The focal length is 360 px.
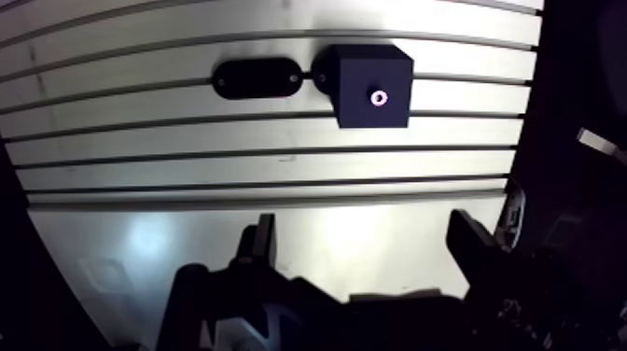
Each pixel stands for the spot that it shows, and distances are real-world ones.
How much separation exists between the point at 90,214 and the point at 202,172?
0.692 feet

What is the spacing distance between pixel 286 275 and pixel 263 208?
0.138 meters

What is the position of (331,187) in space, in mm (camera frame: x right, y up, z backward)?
(43, -11, -491)

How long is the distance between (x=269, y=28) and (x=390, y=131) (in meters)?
0.197

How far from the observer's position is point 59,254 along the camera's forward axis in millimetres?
542

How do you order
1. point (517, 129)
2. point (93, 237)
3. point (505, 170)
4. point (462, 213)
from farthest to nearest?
point (93, 237) → point (505, 170) → point (517, 129) → point (462, 213)

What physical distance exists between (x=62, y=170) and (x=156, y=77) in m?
0.232

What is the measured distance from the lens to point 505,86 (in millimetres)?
408

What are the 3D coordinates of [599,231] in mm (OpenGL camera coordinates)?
(2195, -380, -1922)

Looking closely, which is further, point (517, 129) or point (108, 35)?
point (517, 129)

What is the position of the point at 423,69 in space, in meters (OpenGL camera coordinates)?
(0.148, 0.132, -0.399)

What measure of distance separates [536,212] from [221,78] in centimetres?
206.0

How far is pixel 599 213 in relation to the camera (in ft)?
6.003

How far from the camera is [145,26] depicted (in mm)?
361

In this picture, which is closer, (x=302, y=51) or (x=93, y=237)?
(x=302, y=51)

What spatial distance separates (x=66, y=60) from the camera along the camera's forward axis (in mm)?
377

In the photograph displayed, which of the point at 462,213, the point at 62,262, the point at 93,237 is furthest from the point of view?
the point at 62,262

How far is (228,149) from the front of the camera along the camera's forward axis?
0.454 m

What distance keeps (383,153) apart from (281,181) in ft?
0.463

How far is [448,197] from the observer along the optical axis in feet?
1.630

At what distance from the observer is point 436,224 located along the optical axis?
517 mm

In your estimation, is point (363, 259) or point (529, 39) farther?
point (363, 259)

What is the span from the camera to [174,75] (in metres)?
0.396
